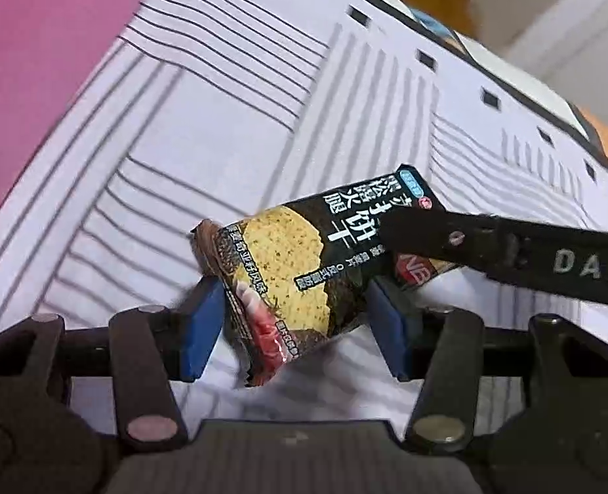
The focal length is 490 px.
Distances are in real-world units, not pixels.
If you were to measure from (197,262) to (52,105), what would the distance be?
8.1 centimetres

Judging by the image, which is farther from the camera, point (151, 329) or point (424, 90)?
point (424, 90)

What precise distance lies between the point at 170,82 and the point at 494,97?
22.9 cm

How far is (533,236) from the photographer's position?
0.14 metres

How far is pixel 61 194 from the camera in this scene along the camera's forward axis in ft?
0.53

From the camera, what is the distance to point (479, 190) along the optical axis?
0.865 feet

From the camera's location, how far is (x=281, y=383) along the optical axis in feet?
0.56

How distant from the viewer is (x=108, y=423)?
0.14 m

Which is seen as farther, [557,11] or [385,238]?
[557,11]

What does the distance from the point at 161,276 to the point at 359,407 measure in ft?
0.29

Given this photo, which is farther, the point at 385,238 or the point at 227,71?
the point at 227,71

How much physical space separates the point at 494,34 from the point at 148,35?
126.7cm

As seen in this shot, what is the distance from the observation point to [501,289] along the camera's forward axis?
0.767ft

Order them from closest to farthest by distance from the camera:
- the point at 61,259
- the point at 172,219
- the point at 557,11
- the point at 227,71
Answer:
the point at 61,259 → the point at 172,219 → the point at 227,71 → the point at 557,11

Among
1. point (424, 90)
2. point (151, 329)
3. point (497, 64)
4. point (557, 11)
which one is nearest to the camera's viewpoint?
point (151, 329)

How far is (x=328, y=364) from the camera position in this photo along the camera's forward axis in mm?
183

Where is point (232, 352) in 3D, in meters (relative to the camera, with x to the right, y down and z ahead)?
(-0.025, 0.038, 0.169)

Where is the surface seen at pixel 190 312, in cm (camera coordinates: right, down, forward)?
(-2.7, 1.6, 11.7)

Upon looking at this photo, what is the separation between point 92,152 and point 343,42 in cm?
16.2

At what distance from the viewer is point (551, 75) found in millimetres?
1149

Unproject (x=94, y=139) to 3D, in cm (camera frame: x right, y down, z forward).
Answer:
(-8.2, -4.0, 17.6)

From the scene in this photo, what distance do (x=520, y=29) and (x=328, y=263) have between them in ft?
4.03

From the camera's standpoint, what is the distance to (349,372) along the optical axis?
0.19 m
